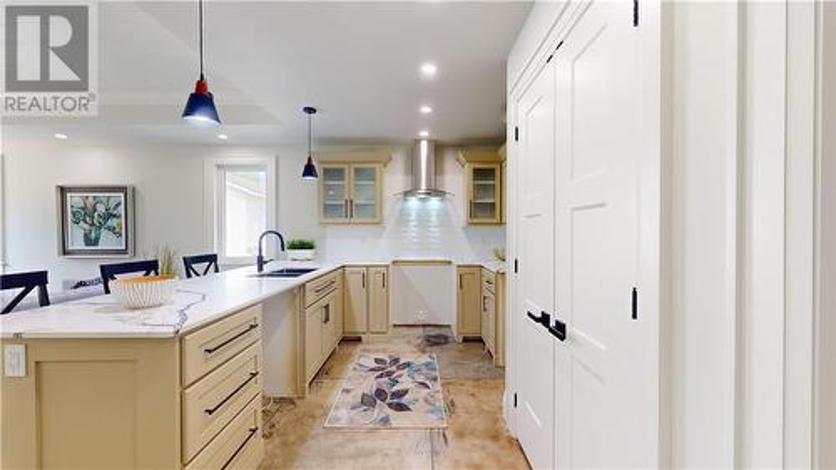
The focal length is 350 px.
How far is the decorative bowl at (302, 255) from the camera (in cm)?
443.8
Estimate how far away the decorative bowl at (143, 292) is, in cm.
154.2
